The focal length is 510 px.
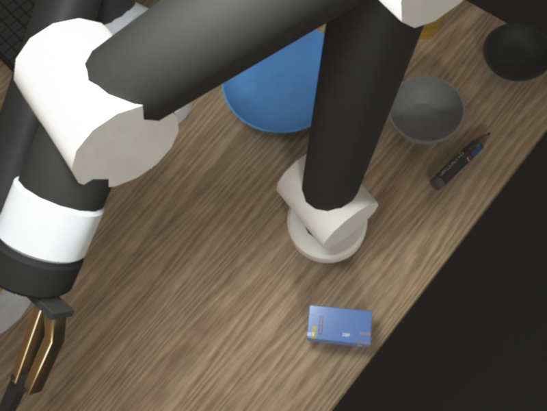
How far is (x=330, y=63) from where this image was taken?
13.58 inches

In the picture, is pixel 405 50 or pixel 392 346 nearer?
pixel 405 50

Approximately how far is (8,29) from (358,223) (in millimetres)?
677

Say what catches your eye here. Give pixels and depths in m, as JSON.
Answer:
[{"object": "bowl", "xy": [516, 51], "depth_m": 0.753}, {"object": "marker", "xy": [458, 162], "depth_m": 0.693}, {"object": "box", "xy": [339, 326], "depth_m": 0.607}]

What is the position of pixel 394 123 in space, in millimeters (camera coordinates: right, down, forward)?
(172, -116, 718)

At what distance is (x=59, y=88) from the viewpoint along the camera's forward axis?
32.7cm

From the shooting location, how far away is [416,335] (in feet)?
4.543

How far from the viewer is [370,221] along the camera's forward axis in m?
0.700

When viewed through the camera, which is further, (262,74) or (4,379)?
(262,74)

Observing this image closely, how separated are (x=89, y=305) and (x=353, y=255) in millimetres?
370

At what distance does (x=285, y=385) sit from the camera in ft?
2.115

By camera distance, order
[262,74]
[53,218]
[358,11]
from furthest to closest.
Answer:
[262,74] → [53,218] → [358,11]

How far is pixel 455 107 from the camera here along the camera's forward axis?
715 millimetres

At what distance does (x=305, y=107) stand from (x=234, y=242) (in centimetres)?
22.8

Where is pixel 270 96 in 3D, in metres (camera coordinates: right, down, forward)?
(-0.005, -0.165, 0.772)

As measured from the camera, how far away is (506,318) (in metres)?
1.375

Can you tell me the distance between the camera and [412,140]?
69.1 centimetres

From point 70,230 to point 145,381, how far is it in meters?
0.372
